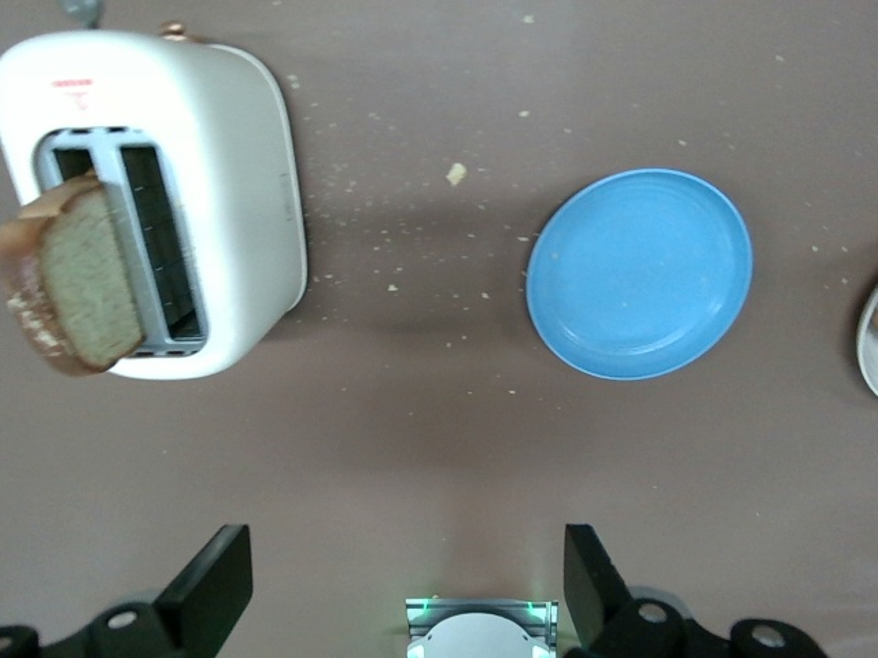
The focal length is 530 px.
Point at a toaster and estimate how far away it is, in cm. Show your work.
Position in the image: (179, 122)
Endpoints: (131, 32), (179, 379)
Size in pixels = sqrt((179 - 131)^2 + (379 - 32)^2) = 350 px
Actual size ≈ 21.7 cm
Depth = focal length * actual size / size in pixels = 530 * 21.7 / 350 = 32.9 cm
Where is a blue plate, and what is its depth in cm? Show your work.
Position in the image: (641, 266)
Endpoints: (528, 274), (751, 274)
Size in pixels = 751 - 528 = 223 px
Actual size ≈ 19.8 cm
Depth = focal length * actual size / size in pixels = 530 * 19.8 / 223 = 47.1 cm
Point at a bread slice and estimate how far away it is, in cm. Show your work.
Position in the image: (62, 263)
Endpoints: (43, 195), (89, 373)
Size in pixels = sqrt((89 - 43)^2 + (373 - 195)^2) = 184 px
Actual size ≈ 10.4 cm
Depth = focal length * actual size / size in pixels = 530 * 10.4 / 184 = 30.0 cm
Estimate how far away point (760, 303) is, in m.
0.50
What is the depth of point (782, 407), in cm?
54.7
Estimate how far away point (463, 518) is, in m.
0.62
